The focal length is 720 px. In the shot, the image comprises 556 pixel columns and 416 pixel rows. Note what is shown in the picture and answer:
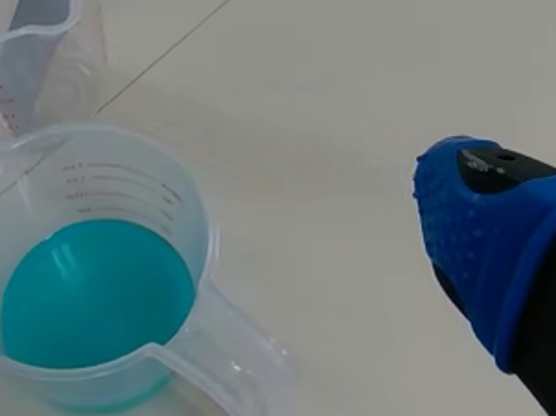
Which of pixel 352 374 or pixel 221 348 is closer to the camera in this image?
pixel 221 348

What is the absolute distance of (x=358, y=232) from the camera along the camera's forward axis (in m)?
0.348

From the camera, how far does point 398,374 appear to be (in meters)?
0.316

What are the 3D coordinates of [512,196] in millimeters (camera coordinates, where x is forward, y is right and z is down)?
(96, 30, -2)

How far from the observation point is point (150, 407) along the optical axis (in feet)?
0.989

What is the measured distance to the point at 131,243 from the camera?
0.997 feet

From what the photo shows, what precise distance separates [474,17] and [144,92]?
0.631 ft

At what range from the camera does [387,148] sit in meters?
0.372

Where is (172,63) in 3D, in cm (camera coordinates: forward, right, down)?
(39.2, -5.9, -8.0)

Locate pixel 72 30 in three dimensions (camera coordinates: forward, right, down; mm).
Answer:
(291, -86, -75)

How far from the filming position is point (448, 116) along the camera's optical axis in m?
0.383

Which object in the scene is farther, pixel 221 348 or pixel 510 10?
pixel 510 10

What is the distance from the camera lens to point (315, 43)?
0.404 m

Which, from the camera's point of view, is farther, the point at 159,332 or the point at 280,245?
the point at 280,245

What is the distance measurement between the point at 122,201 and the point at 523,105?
222 millimetres

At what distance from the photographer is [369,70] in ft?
1.300

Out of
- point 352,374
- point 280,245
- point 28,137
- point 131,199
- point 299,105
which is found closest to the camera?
point 28,137

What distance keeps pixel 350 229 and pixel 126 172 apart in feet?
0.399

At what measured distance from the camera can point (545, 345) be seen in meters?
0.095

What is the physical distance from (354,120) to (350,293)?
0.315ft

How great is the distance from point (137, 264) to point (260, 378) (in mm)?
69

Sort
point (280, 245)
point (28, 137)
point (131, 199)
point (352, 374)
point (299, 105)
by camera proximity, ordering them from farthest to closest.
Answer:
1. point (299, 105)
2. point (280, 245)
3. point (352, 374)
4. point (131, 199)
5. point (28, 137)

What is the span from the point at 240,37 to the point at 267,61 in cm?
2.3
